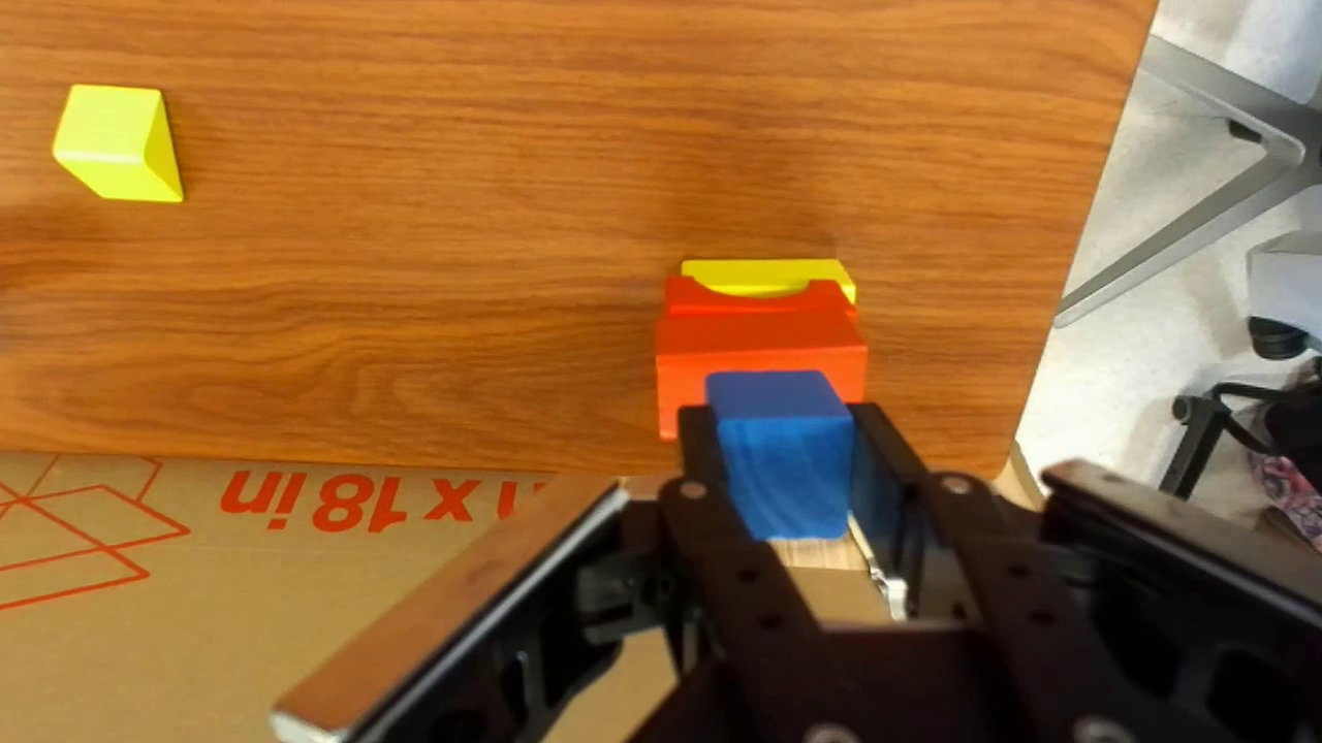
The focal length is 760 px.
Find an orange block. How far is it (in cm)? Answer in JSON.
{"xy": [690, 300], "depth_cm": 25.7}
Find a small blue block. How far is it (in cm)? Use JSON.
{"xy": [782, 414], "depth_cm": 16.2}
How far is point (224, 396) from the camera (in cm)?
31.8
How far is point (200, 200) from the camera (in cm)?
27.9
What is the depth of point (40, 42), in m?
0.253
